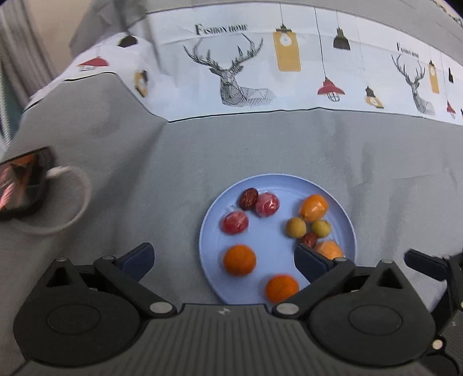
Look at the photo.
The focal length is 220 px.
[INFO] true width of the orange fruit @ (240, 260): 3.8 centimeters.
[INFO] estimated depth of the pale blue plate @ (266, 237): 27.7 centimeters.
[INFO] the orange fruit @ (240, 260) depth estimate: 23.4 centimeters.
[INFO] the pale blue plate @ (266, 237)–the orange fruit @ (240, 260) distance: 6.0 centimeters.
